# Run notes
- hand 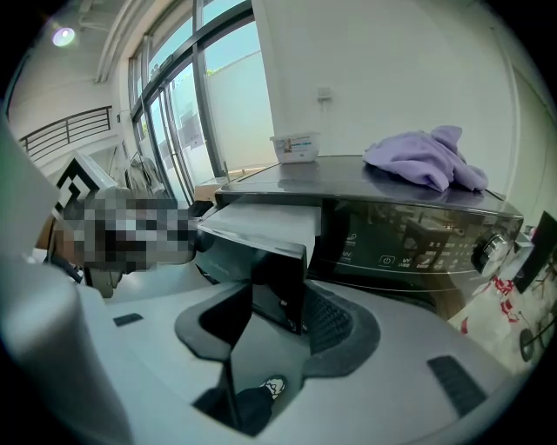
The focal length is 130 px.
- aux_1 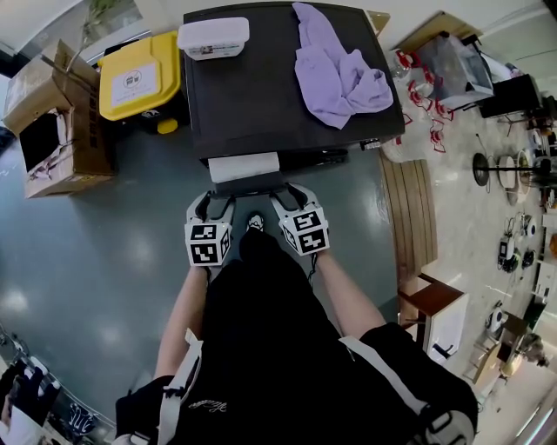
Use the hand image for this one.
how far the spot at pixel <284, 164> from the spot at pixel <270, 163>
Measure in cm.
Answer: 95.5
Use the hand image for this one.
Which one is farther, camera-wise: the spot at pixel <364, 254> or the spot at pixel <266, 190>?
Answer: spot at pixel <266, 190>
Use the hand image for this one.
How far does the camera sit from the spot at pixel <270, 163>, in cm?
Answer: 127.8
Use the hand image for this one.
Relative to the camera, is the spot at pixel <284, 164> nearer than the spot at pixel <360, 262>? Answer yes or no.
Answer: no
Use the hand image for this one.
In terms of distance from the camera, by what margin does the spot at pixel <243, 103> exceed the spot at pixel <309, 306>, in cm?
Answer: 95.4
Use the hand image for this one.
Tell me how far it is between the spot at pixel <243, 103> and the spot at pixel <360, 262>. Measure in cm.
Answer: 157.4
